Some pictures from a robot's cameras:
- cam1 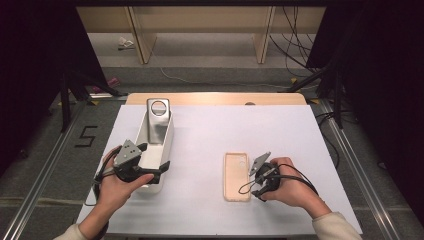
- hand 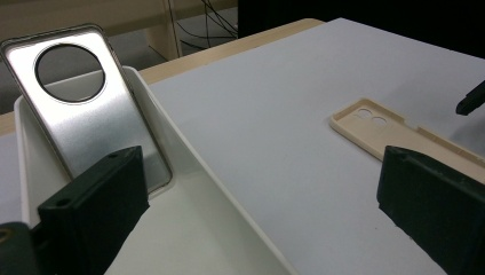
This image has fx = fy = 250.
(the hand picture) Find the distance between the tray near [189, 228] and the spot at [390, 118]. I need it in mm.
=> ~290 mm
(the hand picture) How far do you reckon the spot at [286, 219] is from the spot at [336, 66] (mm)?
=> ~316 mm
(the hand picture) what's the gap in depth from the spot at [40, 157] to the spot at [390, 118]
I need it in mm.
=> ~145 mm
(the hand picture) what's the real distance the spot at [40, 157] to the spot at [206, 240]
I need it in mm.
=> ~144 mm
